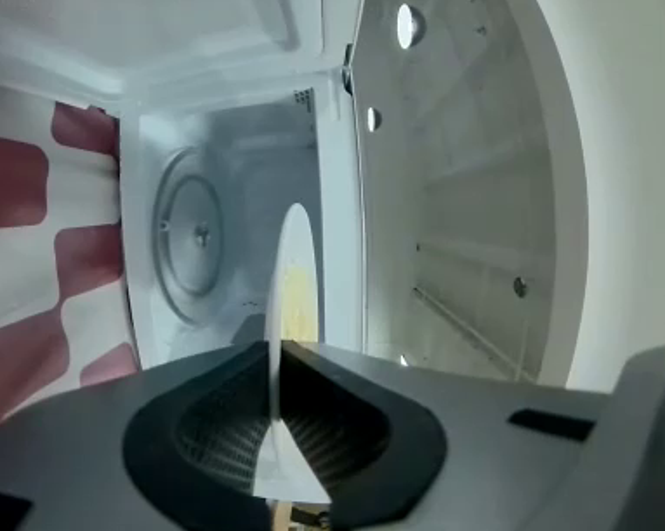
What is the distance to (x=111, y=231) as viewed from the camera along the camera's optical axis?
0.701ft

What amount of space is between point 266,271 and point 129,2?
17.88 inches

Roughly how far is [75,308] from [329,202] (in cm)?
25.4

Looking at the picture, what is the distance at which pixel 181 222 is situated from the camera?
283mm

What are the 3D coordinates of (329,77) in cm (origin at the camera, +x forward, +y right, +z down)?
(18.5, 0.4, -15.5)

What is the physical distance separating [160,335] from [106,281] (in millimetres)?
84

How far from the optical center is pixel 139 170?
0.20 m

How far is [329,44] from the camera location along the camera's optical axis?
13.6cm

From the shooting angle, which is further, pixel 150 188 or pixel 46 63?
pixel 150 188

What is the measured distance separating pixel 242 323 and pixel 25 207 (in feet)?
1.05

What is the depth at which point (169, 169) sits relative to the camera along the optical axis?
24.1 centimetres

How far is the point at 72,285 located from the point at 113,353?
9.6cm

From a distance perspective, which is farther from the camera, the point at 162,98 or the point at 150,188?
the point at 150,188

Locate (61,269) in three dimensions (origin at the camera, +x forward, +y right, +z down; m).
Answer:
(0.155, -0.230, 0.017)

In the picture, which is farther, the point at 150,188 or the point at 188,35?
the point at 150,188

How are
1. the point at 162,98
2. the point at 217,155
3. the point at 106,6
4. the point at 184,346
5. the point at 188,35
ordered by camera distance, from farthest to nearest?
the point at 217,155, the point at 184,346, the point at 162,98, the point at 188,35, the point at 106,6

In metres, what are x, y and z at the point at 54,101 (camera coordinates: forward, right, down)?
(0.114, -0.233, -0.132)

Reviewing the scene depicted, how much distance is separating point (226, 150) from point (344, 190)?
0.30 metres

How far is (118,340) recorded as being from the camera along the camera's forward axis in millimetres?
232

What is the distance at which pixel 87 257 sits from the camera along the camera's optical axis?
0.606 ft

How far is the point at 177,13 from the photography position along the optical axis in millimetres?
84

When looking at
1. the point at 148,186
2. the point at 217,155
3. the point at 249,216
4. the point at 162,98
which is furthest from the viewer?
the point at 249,216

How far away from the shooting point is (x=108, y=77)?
0.394 ft
